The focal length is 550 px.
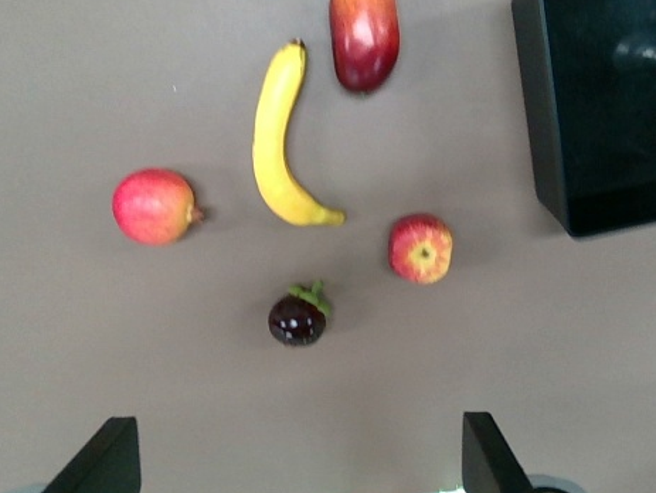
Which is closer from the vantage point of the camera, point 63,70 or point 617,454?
point 63,70

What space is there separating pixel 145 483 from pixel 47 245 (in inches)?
12.80

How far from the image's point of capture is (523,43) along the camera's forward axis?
0.507m

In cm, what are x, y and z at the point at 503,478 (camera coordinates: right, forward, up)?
(3.7, 11.7, -4.9)

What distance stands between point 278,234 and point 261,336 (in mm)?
125

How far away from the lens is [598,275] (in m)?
0.615

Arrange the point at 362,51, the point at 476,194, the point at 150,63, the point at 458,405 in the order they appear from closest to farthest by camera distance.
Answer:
the point at 362,51, the point at 150,63, the point at 476,194, the point at 458,405

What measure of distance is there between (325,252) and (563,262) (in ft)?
0.877

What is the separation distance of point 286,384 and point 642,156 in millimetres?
472

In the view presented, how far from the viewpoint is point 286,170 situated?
0.553 metres

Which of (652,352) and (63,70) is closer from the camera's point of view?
(63,70)

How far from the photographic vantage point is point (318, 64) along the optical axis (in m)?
0.545

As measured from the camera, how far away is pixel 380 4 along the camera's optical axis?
481 mm

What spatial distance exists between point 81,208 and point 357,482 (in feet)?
1.534

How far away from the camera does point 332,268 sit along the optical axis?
0.613 meters

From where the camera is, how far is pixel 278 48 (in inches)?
21.26

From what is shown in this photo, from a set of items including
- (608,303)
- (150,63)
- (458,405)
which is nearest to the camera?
(150,63)

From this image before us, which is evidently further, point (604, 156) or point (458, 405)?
point (458, 405)

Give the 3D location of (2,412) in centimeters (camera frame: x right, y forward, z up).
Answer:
(-39.2, 67.4, -20.0)

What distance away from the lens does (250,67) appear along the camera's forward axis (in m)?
0.546

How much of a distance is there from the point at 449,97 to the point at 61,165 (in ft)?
1.351

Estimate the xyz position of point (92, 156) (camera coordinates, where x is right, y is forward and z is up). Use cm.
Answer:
(-24.7, 57.4, 9.5)

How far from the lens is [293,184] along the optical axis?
21.93 inches
